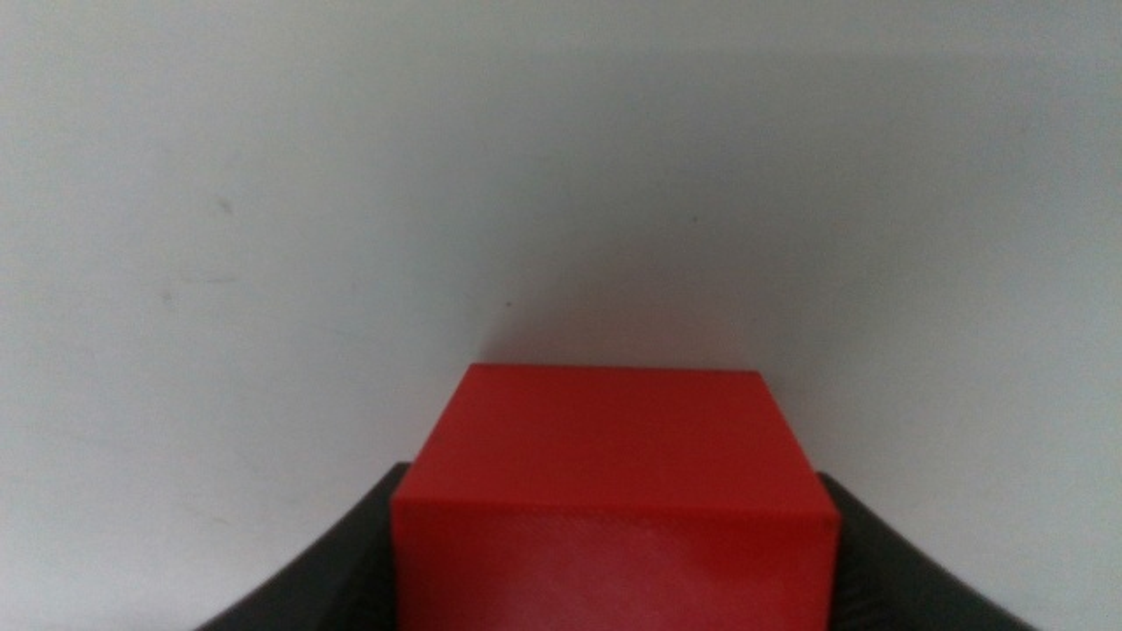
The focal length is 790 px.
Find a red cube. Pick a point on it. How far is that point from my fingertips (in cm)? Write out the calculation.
Where the fingertips would meet: pixel (598, 533), depth ≈ 11.9 cm
Red cube: pixel (614, 507), depth ≈ 8.9 cm
Forward = object depth - fingertip depth = 8.9 - 11.9 = -3.0 cm
Right of the fingertips ≈ 0.0 cm
Down from the fingertips ≈ -1.1 cm
Distance = sqrt(forward^2 + right^2 + down^2) = sqrt((-3.0)^2 + 0.0^2 + (-1.1)^2) = 3.2 cm
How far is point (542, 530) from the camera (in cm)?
8.9
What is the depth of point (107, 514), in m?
0.150
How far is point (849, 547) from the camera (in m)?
0.093
